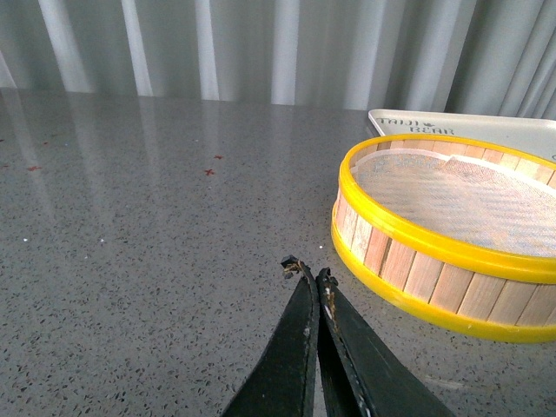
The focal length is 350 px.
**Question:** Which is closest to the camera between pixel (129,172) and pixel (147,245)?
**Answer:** pixel (147,245)

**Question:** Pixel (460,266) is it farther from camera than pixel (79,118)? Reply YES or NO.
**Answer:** NO

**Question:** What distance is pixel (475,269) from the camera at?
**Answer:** 20.7 cm

